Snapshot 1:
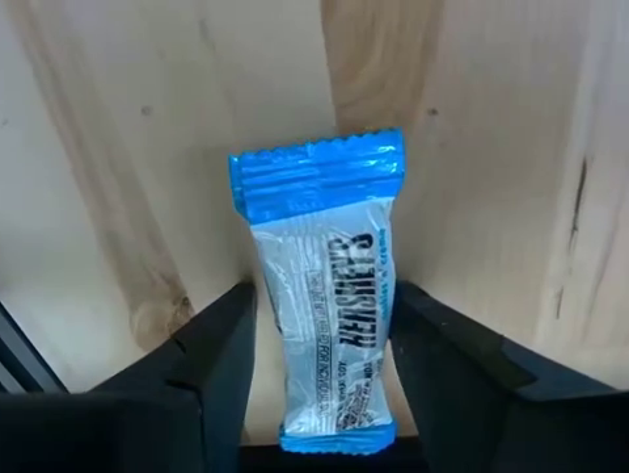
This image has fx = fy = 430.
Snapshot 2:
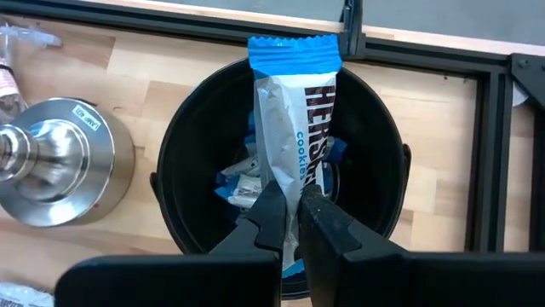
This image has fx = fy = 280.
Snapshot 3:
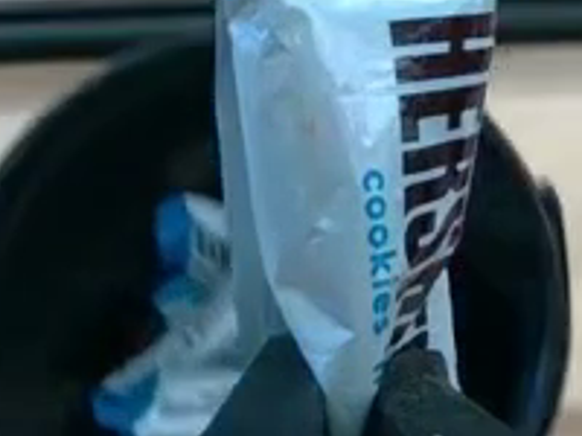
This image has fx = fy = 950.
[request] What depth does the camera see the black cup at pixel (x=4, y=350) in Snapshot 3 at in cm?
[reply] Around 25.1 centimetres.
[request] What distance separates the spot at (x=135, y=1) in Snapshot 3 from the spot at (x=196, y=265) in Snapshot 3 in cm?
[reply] Around 12.5 centimetres.
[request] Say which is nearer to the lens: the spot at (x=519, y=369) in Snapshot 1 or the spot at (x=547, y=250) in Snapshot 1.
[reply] The spot at (x=519, y=369) in Snapshot 1.
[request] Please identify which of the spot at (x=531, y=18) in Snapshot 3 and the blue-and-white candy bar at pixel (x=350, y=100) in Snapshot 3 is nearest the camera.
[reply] The blue-and-white candy bar at pixel (x=350, y=100) in Snapshot 3.
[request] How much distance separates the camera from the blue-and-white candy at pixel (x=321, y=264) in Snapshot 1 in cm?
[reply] Around 8.3 centimetres.
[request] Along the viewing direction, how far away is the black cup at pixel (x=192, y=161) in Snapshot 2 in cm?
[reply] Around 21.1 centimetres.
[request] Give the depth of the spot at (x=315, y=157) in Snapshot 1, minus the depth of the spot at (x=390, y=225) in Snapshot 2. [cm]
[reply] -8.4 centimetres.
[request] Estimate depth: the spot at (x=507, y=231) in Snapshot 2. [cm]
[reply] Around 25.3 centimetres.
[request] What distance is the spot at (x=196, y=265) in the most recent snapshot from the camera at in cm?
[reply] Around 31.5 centimetres.
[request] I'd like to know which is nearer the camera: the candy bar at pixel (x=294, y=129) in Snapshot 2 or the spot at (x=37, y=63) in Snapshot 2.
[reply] The candy bar at pixel (x=294, y=129) in Snapshot 2.
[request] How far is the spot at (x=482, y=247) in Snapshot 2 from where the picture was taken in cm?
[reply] Around 24.0 centimetres.
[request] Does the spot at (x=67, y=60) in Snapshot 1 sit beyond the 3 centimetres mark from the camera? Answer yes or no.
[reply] Yes.
